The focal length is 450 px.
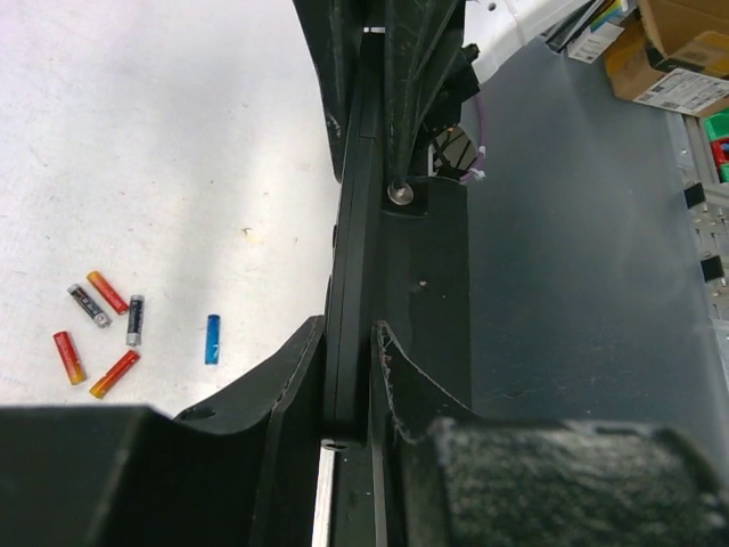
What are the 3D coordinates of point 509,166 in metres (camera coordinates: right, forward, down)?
(0.191, 0.578, -0.144)

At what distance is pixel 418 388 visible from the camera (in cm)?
9.0

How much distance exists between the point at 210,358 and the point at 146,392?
0.184ft

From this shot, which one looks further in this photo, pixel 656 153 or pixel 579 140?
pixel 656 153

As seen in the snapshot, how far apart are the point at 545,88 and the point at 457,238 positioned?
1.042 feet

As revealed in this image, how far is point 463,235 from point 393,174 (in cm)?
35.6

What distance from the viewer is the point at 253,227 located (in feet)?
1.45

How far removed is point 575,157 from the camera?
62.3 centimetres

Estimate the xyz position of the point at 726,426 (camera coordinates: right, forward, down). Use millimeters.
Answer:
(451, 548, 184)

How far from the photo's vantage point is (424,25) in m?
0.15

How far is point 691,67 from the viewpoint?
2.071ft

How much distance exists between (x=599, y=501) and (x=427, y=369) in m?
0.43

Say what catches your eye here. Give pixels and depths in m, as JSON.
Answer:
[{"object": "dark grey floor", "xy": [592, 286], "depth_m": 0.555}, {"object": "batteries", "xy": [89, 304], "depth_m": 0.365}]

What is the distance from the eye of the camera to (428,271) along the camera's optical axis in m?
0.49

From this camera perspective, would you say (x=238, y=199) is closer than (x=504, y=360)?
Yes

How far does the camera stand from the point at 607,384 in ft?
1.69

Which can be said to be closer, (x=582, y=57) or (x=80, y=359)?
(x=80, y=359)

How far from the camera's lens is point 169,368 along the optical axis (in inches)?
14.80
